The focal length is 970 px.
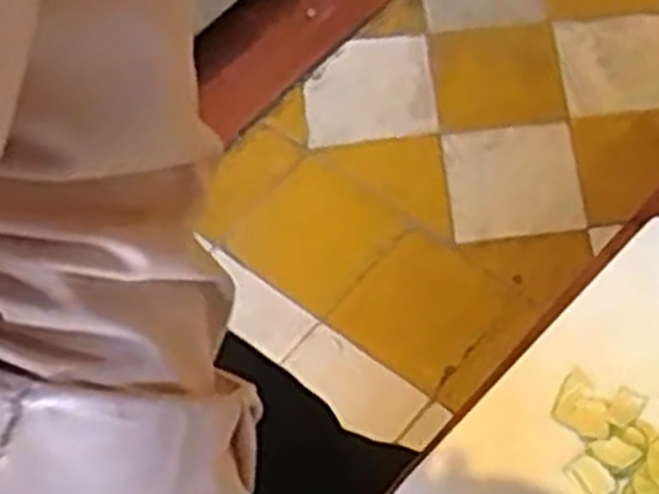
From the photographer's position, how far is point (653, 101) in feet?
5.334

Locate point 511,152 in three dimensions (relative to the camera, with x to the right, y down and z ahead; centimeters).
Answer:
(30.1, -15.8, 161.0)

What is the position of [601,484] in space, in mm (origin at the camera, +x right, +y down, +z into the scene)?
(156, 137, 541)

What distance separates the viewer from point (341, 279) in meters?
1.533

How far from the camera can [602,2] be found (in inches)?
72.35

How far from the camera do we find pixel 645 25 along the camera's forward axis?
1.711 m

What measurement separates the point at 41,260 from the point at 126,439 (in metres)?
0.061

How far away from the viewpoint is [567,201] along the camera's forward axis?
5.035 ft

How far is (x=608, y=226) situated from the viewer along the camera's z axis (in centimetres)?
149.1

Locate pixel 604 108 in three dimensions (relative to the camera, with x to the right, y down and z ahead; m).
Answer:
(0.462, -0.238, 1.620)

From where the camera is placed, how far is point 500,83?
1.666m

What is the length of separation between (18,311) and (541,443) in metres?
0.334

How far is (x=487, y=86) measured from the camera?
5.475 feet

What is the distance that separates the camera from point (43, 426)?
0.331 m
